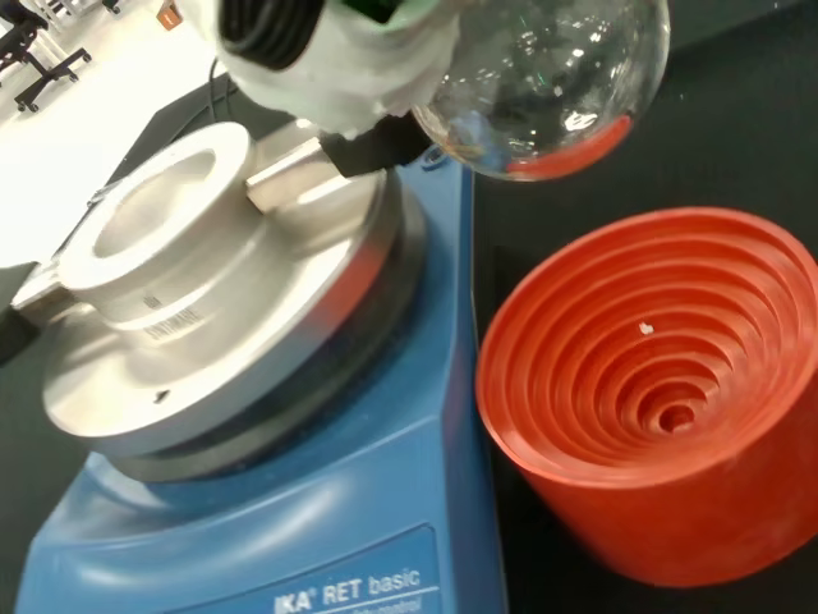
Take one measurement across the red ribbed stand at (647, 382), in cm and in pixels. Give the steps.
Real span ≈ 10.5 cm
Opposite edges: (647, 215), (647, 581)
Span in pixels = 581 - 215 = 366 px
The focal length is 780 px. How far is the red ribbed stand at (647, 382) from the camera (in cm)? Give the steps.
Depth = focal length × real span / span in pixels = 780 × 10.5 / 366 = 22.4 cm
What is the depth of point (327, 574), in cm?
19.7
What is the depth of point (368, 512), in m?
0.198
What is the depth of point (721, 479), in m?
0.176
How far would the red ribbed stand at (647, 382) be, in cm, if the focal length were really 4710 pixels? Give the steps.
Depth = focal length × real span / span in pixels = 4710 × 10.5 / 366 = 135.1 cm
